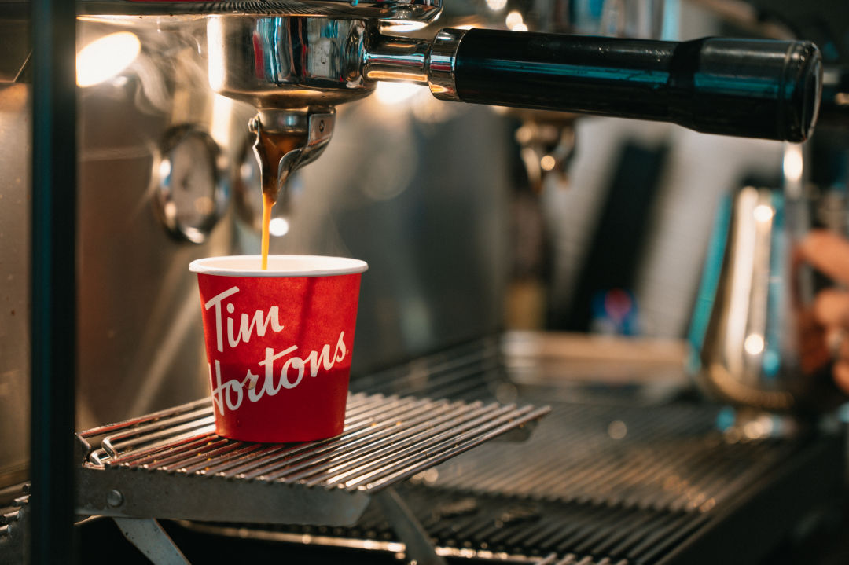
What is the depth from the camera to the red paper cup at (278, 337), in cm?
71.7
